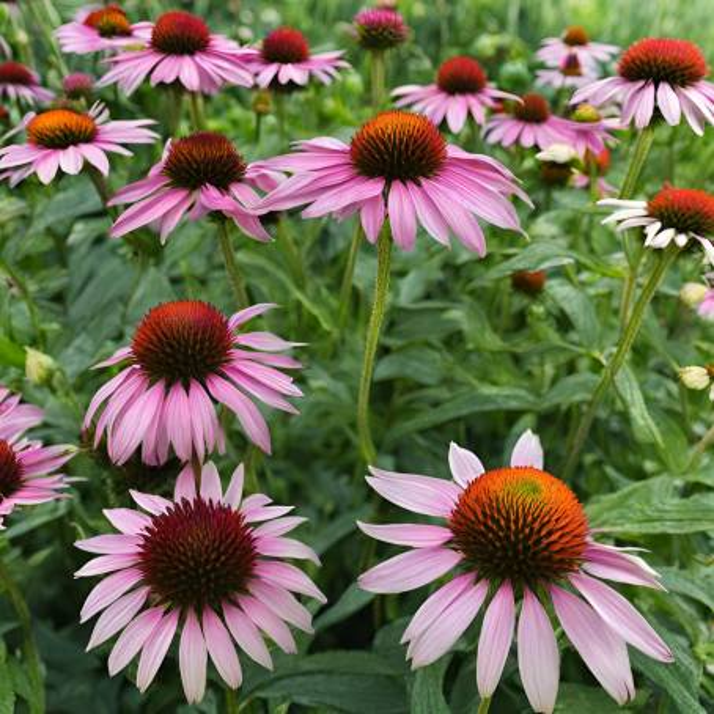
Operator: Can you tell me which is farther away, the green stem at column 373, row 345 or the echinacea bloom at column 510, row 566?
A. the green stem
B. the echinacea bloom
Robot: A
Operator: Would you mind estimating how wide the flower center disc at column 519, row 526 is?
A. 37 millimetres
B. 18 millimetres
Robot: A
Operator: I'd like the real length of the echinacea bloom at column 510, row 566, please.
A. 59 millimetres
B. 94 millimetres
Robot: B
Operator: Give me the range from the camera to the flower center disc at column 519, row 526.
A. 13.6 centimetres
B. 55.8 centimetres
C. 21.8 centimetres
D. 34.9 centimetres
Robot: D
